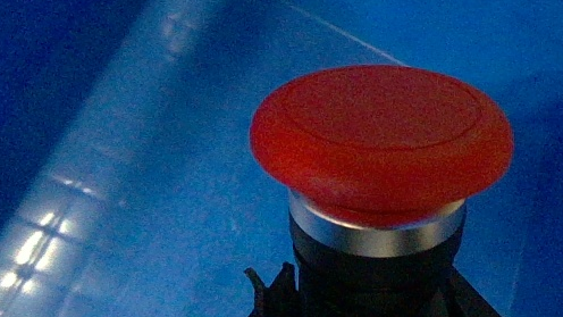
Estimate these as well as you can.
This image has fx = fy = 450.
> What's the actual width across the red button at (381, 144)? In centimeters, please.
4.0
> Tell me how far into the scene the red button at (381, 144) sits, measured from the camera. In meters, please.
0.064
